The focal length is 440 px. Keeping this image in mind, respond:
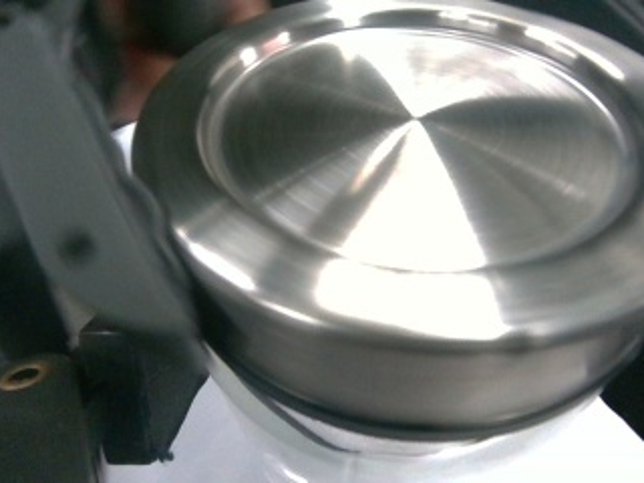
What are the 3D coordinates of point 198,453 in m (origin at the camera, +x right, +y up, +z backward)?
(-0.051, -0.089, -0.185)

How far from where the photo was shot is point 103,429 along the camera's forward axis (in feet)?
0.228

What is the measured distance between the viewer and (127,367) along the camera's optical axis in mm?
66

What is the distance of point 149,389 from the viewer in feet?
0.229

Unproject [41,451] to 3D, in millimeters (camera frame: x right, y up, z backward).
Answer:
(-32, -24, -52)

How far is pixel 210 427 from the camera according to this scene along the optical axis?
0.631ft

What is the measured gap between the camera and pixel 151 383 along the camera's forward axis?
0.070 meters

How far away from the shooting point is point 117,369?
6.6 cm

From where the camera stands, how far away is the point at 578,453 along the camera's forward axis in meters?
0.169

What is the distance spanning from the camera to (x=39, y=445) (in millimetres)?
52

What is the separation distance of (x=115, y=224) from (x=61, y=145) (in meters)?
0.012

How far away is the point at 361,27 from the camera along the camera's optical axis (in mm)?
109

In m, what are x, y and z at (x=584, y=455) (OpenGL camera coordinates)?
(0.106, -0.086, -0.169)
